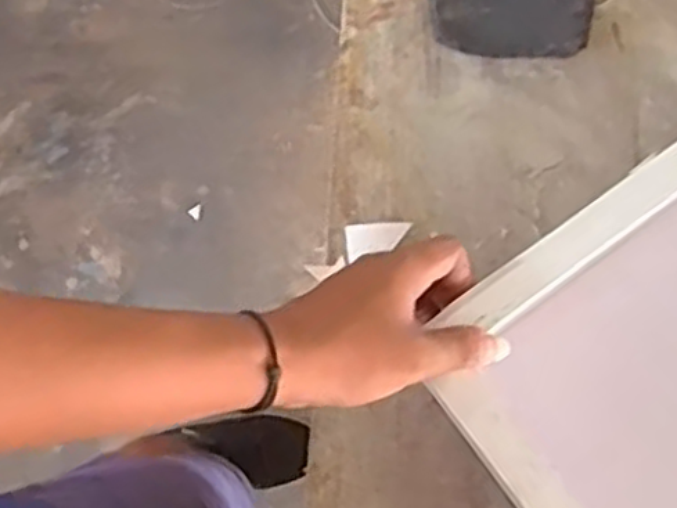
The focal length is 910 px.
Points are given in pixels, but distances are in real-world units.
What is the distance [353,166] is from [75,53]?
1.058 meters

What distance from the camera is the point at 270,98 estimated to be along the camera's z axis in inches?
58.22

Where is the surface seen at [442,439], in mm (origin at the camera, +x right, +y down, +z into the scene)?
(61, 108, 529)

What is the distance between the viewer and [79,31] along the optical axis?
150.9 cm

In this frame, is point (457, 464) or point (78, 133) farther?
point (78, 133)

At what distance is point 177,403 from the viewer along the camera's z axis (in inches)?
15.55

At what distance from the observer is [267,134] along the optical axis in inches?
57.39

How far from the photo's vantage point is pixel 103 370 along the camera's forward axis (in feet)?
1.251

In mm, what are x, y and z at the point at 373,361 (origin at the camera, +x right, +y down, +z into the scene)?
(16, 50, 424)

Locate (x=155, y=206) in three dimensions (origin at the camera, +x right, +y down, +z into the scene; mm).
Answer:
(-286, -74, 1428)

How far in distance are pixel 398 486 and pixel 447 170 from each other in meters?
0.199

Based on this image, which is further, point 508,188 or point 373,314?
point 508,188

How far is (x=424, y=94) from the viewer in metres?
0.594

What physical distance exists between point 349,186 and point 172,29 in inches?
41.04

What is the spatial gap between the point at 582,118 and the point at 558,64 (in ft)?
0.137

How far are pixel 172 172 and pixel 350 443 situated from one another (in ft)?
3.228

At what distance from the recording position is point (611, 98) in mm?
596

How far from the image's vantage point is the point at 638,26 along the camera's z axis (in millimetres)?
614

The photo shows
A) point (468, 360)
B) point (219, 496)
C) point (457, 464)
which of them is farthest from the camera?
point (219, 496)

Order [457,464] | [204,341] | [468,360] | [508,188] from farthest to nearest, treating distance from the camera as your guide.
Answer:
[508,188] → [457,464] → [468,360] → [204,341]

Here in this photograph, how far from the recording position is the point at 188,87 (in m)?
1.492
